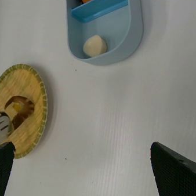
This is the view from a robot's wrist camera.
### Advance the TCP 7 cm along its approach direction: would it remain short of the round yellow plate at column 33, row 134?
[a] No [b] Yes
[b]

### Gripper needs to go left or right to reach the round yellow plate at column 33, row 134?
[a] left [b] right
[a]

